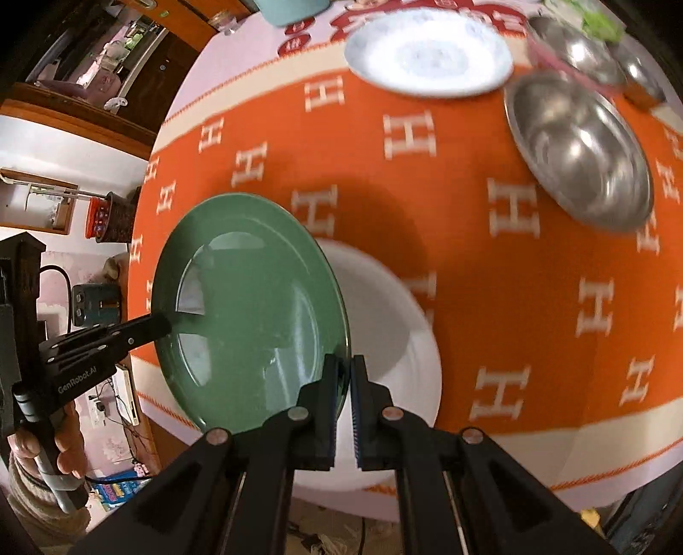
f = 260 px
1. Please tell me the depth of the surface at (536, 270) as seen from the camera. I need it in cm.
The surface at (536, 270) sits 16.3 centimetres from the camera.
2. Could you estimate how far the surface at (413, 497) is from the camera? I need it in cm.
The camera sees the surface at (413, 497) at a depth of 4.4 centimetres.
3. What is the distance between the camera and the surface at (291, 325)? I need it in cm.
The distance from the camera to the surface at (291, 325) is 14.6 centimetres.
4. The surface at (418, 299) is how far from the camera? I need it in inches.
The surface at (418, 299) has a depth from the camera of 7.7 inches.
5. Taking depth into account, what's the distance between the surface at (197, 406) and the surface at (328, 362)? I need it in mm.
The 3D distance between the surface at (197, 406) and the surface at (328, 362) comes to 135 millimetres.
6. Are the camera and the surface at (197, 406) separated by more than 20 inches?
no
